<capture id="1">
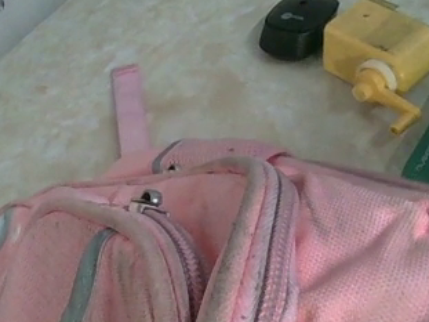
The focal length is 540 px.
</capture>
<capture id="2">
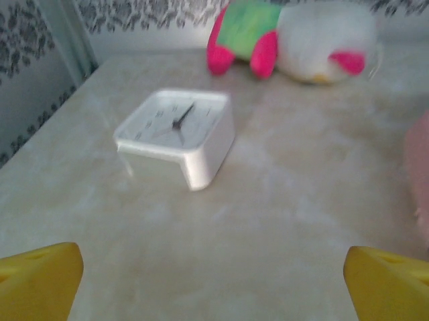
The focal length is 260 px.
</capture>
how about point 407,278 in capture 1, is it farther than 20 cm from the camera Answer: No.
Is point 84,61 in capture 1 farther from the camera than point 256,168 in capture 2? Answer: Yes.
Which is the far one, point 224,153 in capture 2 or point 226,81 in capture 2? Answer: Point 226,81 in capture 2.
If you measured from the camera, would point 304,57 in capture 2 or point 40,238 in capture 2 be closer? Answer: Point 40,238 in capture 2.
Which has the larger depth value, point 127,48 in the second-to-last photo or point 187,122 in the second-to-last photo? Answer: Point 127,48 in the second-to-last photo.
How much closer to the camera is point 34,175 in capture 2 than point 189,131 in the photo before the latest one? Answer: 22.8 cm.
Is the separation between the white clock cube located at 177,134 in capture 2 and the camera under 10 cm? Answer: No.
